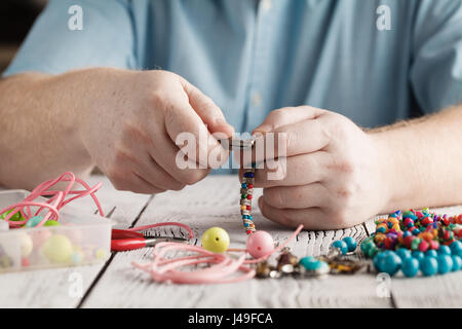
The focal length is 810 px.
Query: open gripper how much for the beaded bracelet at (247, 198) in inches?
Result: roughly 0.3 in
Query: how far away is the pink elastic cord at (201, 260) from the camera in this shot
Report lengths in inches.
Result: roughly 21.7 in
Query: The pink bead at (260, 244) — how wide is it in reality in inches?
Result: roughly 0.8 in
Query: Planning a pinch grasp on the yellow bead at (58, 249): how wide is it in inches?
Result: roughly 0.8 in
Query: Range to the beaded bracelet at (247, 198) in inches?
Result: roughly 24.9 in
